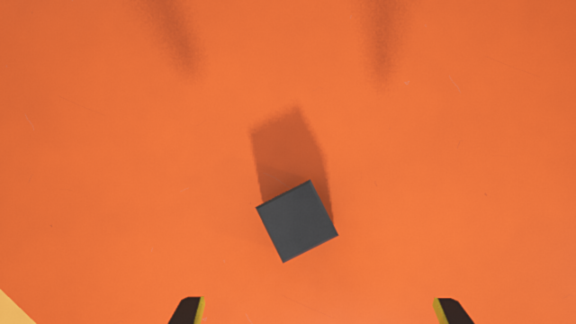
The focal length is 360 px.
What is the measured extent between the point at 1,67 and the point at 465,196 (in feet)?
0.94

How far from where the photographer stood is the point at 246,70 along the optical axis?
21.5 centimetres

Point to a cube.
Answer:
[296, 220]

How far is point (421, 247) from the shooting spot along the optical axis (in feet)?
0.67

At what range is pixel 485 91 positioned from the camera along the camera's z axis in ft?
0.68

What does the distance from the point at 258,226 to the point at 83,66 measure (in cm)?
14.4

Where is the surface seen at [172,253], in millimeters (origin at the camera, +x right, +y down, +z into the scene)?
(-67, 53, 212)

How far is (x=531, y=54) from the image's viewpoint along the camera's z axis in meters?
0.21

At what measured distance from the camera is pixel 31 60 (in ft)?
0.73

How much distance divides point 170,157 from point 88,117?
0.184ft

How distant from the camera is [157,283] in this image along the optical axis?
212 mm

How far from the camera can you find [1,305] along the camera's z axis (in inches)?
8.55

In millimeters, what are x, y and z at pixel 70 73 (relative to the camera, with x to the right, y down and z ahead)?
(-132, -54, 221)

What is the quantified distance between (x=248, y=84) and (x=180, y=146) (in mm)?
54

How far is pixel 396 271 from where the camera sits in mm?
205
